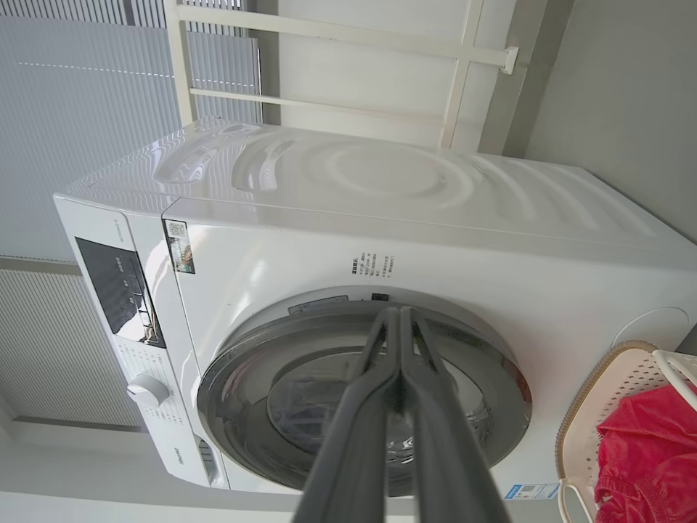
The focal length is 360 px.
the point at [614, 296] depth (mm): 388
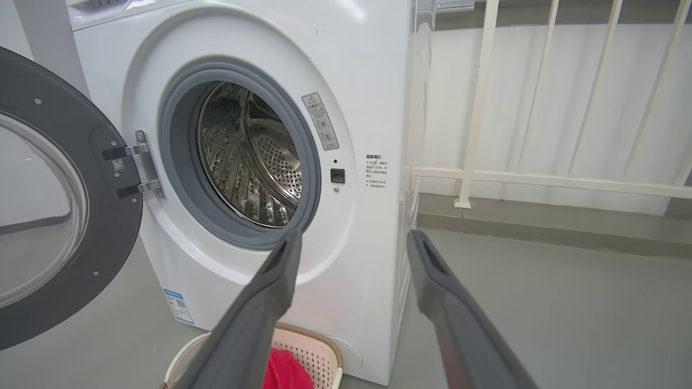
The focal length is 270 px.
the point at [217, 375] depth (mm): 51
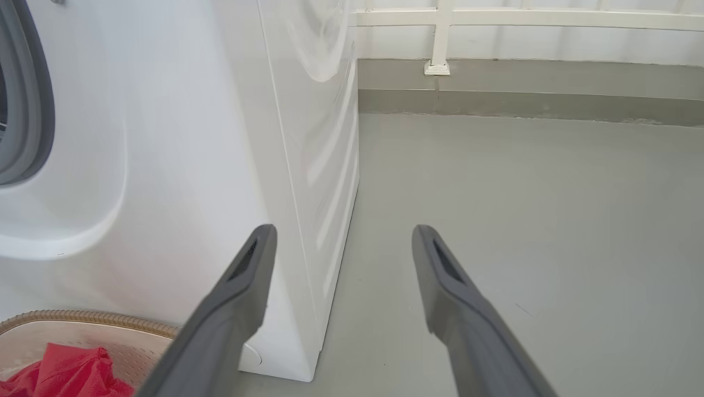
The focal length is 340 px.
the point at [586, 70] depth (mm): 933
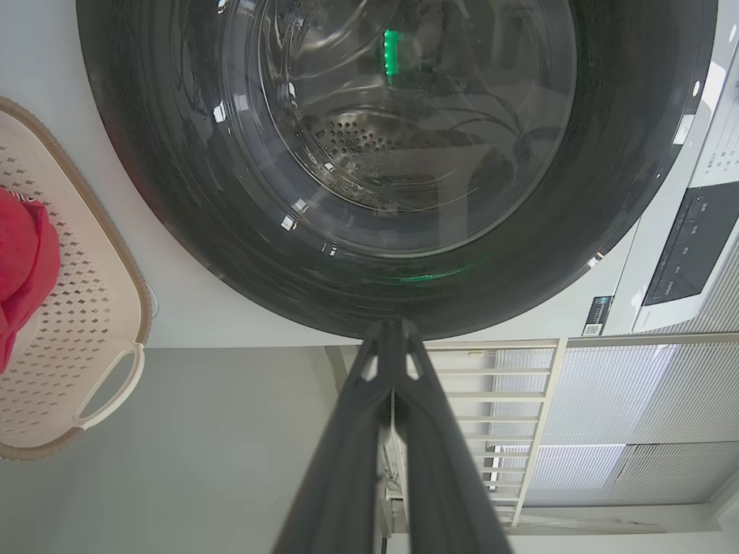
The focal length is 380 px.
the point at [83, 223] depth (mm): 396
